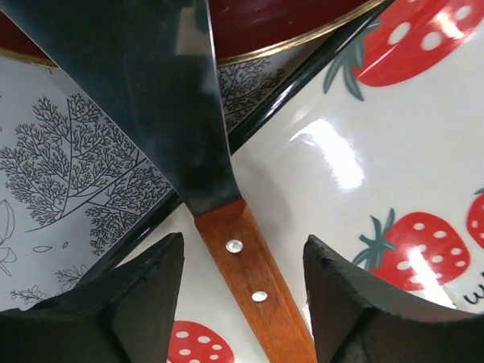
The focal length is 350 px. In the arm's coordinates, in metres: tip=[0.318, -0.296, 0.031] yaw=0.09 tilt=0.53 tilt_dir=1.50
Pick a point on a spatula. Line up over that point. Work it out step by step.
Spatula: pixel (131, 46)
Going straight down, the gripper lands at: (241, 240)
Error right in the picture ~ -0.032 m
Error up in the picture ~ 0.075 m
Picture right, in the arm's axes = (cos(yaw), sin(yaw)) = (cos(0.09), sin(0.09)) = (0.996, 0.090)
Picture up, in the arm's axes = (-sin(yaw), cos(yaw)) = (-0.090, 0.996)
Move = error right * picture right + error up * picture up = -0.032 * (0.996, 0.090) + 0.075 * (-0.090, 0.996) = (-0.039, 0.072) m
New position = tip + move = (0.318, -0.296) + (-0.039, 0.072) = (0.279, -0.224) m
Distance to move = sqrt((-0.039)**2 + 0.072**2) = 0.082 m
Already lined up (within 0.02 m)? 0.082 >= 0.02, so no
